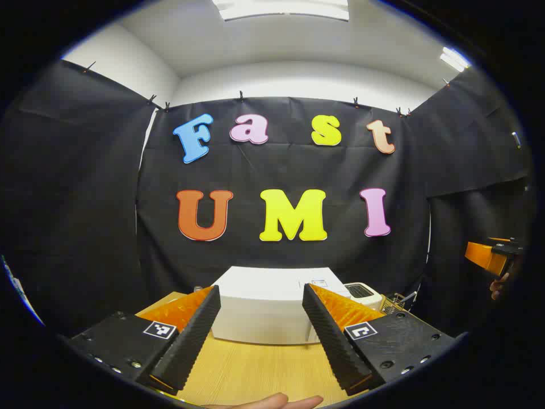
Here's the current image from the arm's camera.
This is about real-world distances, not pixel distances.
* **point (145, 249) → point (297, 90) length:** 146.3 centimeters
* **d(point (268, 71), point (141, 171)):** 125.9 centimeters
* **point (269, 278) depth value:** 55.6 centimeters
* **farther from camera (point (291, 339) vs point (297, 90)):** Point (297, 90)
